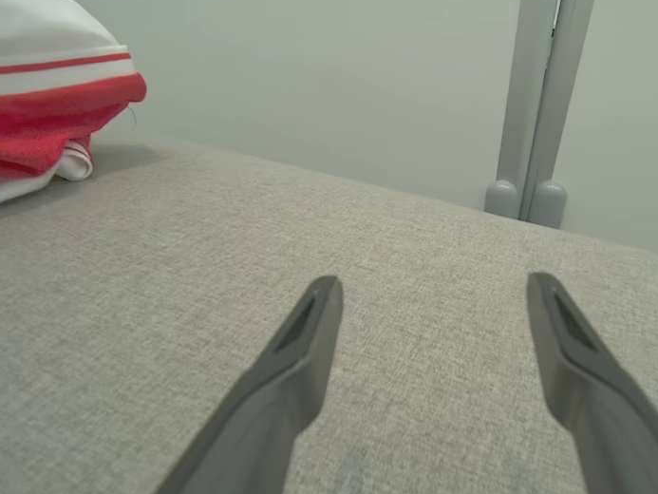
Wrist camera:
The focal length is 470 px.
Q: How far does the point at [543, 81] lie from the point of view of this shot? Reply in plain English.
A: The point at [543, 81] is at a depth of 47.0 centimeters.
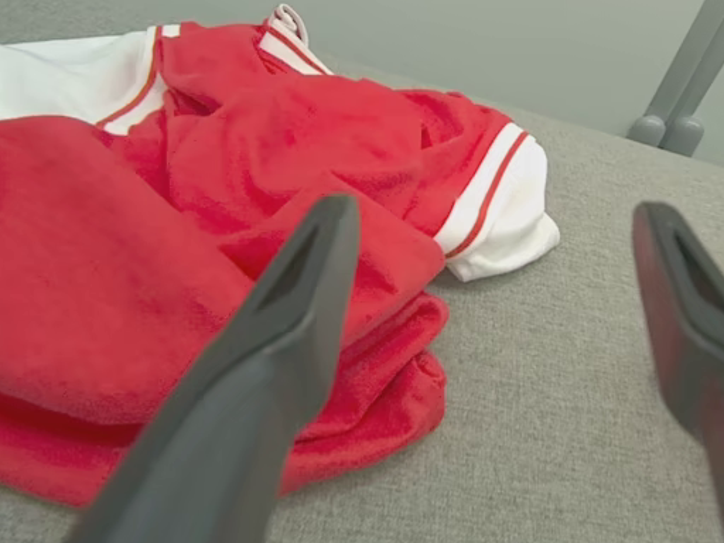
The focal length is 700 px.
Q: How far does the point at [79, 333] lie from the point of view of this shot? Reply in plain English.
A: The point at [79, 333] is at a depth of 20.0 centimeters.
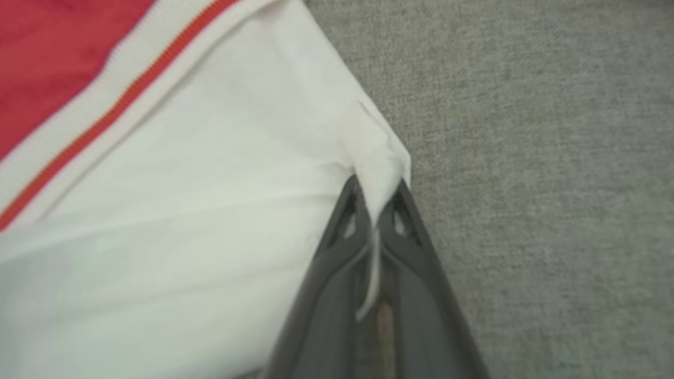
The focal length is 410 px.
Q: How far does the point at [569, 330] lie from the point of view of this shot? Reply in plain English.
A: The point at [569, 330] is at a depth of 7.5 centimeters.
